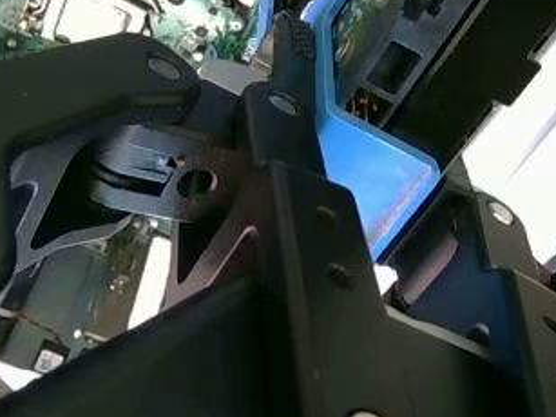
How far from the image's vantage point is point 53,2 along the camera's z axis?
16.03 inches

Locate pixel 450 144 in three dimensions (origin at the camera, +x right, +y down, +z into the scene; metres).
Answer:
(0.032, -0.012, 0.134)

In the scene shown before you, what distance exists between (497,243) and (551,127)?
0.391 m

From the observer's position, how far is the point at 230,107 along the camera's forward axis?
0.116 meters

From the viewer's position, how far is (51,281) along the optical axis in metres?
0.426

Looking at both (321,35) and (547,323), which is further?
(321,35)

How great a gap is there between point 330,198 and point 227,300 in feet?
0.070

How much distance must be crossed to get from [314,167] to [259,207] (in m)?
0.015

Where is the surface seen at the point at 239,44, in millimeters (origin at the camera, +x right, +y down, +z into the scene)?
(-22, -98, 422)

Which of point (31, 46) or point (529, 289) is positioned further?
point (31, 46)

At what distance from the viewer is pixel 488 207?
12.6cm

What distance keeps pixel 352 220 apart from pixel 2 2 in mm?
383

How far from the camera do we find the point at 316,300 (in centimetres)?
7.7

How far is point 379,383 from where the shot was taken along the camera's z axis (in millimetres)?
71

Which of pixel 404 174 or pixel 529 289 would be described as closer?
pixel 529 289

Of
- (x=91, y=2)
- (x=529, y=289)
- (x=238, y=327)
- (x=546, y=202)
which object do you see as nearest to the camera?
(x=238, y=327)

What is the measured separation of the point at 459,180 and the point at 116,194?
0.064m

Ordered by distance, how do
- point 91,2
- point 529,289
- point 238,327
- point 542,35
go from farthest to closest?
point 91,2 > point 542,35 > point 529,289 > point 238,327

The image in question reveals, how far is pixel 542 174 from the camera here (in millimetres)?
494

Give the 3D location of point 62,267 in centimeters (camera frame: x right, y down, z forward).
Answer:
(-13.0, 3.5, 44.1)

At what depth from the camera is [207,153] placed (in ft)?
0.348

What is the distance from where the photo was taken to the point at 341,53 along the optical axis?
0.143 meters

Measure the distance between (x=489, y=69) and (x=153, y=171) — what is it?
63 millimetres
